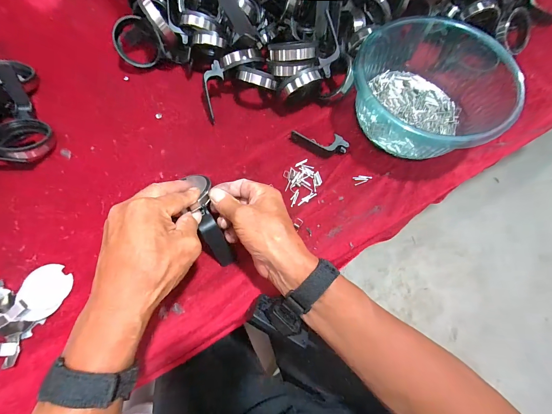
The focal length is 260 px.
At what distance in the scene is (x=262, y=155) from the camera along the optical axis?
0.400m

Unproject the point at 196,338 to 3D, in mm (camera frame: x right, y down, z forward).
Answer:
(-100, 164, 317)

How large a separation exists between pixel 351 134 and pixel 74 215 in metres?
0.437

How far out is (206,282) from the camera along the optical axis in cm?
33.7

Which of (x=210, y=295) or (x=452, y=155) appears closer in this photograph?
(x=210, y=295)

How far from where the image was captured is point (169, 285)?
0.236 metres

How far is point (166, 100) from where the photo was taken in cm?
43.5

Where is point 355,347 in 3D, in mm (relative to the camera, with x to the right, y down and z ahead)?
(78, 139, 255)

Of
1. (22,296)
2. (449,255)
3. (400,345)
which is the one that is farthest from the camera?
(449,255)

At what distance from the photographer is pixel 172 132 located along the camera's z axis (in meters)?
0.416

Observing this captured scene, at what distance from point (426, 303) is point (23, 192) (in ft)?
4.168

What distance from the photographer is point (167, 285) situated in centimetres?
23.4

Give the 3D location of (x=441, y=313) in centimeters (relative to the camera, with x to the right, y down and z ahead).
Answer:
(66.6, 43.1, 104.9)

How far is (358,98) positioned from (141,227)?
373 mm

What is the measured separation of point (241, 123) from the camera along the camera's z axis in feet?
1.386

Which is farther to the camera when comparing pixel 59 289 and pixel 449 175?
pixel 449 175

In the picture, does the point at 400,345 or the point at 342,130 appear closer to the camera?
the point at 400,345

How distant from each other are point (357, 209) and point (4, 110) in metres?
0.583

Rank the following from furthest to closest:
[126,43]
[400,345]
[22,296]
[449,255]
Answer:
[449,255] > [126,43] > [22,296] > [400,345]

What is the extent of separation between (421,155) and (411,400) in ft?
1.018

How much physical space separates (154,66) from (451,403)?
2.016 feet

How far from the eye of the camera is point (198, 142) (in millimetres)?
409

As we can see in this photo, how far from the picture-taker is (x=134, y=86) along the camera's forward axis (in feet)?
1.456
